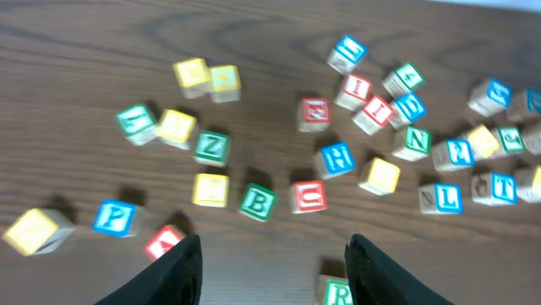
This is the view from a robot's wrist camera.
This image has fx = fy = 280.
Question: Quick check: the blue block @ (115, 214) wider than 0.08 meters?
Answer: no

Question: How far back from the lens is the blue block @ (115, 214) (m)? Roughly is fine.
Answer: 0.26 meters or so.

